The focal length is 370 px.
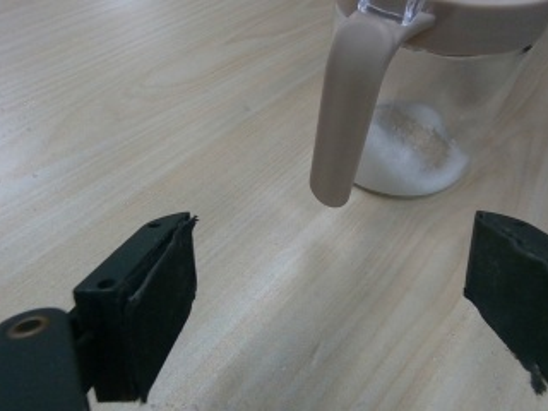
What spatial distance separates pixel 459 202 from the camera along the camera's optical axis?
17.5cm

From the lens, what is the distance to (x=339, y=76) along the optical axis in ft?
0.353

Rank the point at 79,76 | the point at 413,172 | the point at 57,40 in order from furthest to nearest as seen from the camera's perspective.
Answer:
the point at 57,40
the point at 79,76
the point at 413,172

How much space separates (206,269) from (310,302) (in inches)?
1.75

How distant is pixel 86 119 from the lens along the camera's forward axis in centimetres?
21.3

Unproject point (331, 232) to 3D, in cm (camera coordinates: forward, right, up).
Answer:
(16.5, 2.6, -1.2)

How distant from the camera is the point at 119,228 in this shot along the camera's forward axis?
16.7cm

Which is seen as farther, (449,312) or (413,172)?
(413,172)

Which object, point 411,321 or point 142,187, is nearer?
point 411,321

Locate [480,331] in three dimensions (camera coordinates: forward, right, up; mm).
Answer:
(135, 79, -48)

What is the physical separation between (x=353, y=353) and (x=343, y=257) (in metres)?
0.040

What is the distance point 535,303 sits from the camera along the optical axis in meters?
0.068

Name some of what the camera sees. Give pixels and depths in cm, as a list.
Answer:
- little white powder [410,153]: 15.9 cm
- jar [420,129]: 14.9 cm

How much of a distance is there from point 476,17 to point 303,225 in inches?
3.99

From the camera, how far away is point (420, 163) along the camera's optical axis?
0.539 feet

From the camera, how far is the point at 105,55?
0.254 metres

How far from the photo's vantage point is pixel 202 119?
21.4 cm

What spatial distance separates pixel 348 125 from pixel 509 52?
59 millimetres
